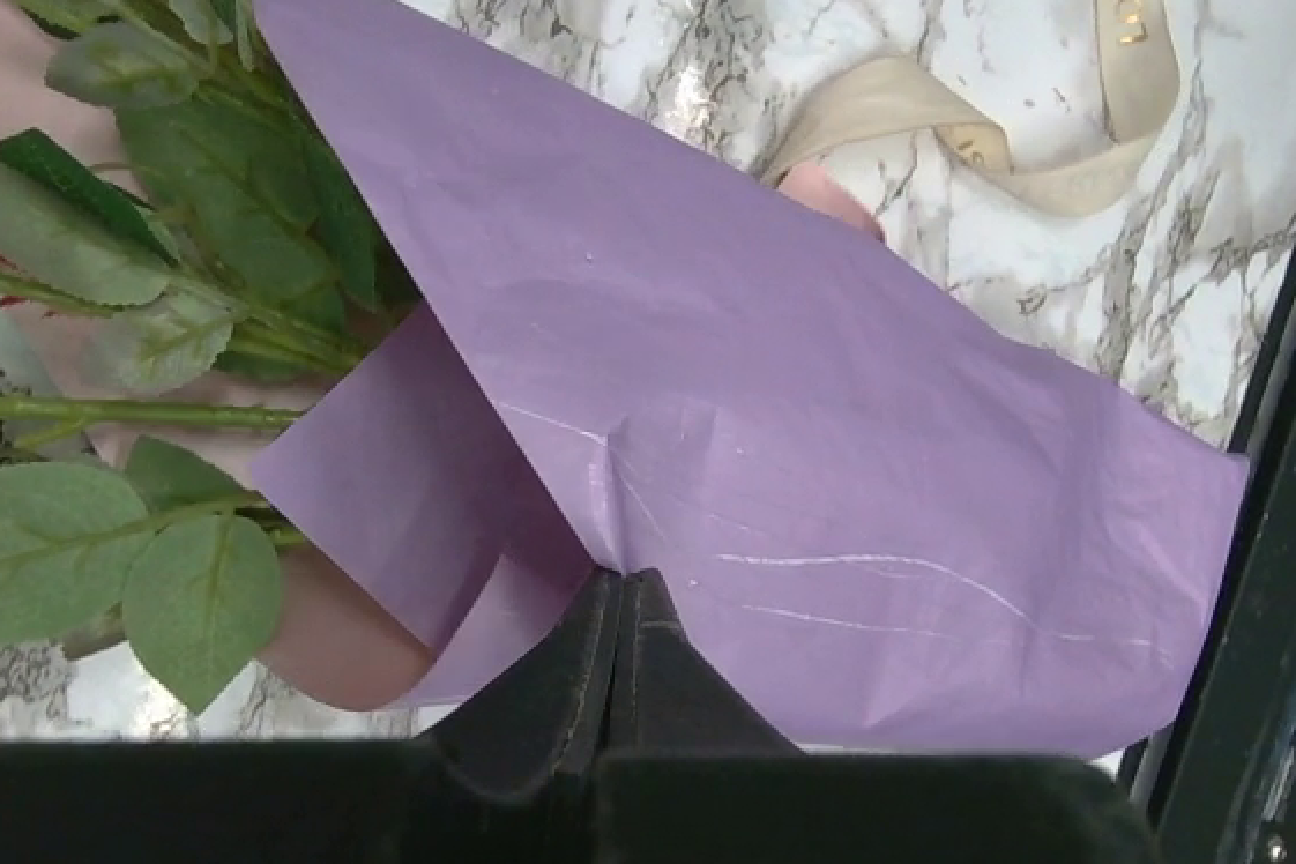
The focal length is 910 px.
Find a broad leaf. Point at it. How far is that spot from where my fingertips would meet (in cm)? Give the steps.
Where the fingertips would meet: at (625, 587), depth ≈ 14.9 cm
Broad leaf: at (28, 548), depth ≈ 18.3 cm
Forward = object depth − fingertip depth = 18.3 − 14.9 = 3.4 cm
Right of the fingertips ≈ -12.4 cm
Down from the fingertips ≈ -0.3 cm
Distance = √(forward² + right² + down²) = √(3.4² + (-12.4)² + (-0.3)²) = 12.9 cm
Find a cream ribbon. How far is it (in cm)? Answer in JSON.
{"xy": [885, 98], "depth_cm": 27.8}
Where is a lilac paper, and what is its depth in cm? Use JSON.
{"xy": [918, 530], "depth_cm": 18.9}
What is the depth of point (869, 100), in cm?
27.7
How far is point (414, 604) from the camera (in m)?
0.184
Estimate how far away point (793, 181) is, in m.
0.274
